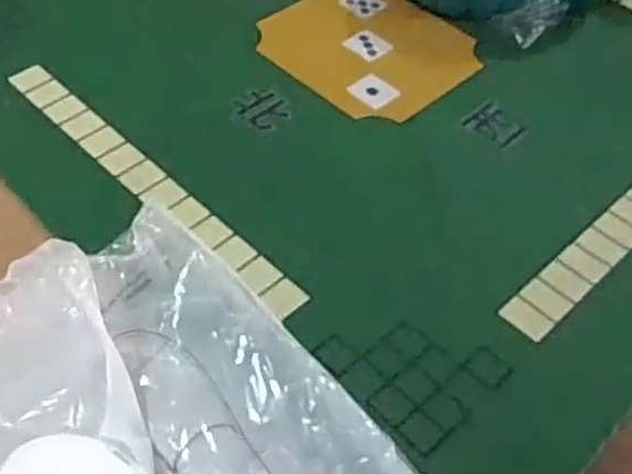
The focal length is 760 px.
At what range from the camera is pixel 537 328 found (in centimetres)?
68.1

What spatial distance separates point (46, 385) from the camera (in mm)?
519

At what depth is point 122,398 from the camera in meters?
0.532

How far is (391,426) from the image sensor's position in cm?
58.6

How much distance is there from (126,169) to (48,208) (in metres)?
0.083

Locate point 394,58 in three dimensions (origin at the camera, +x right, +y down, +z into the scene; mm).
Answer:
(84, -206, 908)

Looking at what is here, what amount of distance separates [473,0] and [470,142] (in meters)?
0.216

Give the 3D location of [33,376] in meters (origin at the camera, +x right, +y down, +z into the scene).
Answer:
(-0.205, 0.101, 0.521)

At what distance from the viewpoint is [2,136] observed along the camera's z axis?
0.724m

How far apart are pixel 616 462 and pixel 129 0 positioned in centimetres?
70.9

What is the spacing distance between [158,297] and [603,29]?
0.720 meters

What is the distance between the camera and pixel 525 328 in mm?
678

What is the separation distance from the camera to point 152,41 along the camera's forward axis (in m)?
0.866

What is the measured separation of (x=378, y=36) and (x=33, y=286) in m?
0.560

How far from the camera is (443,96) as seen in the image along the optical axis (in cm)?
87.7

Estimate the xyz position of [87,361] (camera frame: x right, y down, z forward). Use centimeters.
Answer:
(-16.4, 8.9, 52.1)

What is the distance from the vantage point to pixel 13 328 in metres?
0.524
